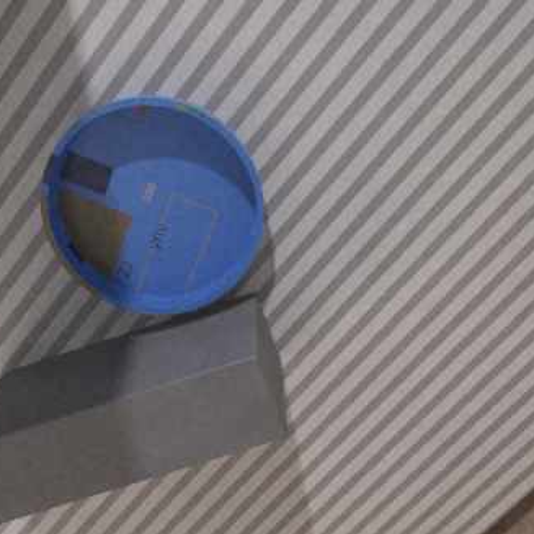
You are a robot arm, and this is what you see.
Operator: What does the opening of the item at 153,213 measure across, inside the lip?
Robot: 4.4 inches
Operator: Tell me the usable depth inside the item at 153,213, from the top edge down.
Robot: 0.8 inches
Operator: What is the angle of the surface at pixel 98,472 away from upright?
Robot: 90°
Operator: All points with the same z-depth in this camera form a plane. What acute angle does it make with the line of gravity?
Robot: 71°
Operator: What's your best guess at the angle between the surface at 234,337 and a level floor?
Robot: 90°
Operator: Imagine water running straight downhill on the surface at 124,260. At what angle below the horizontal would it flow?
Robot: 0°
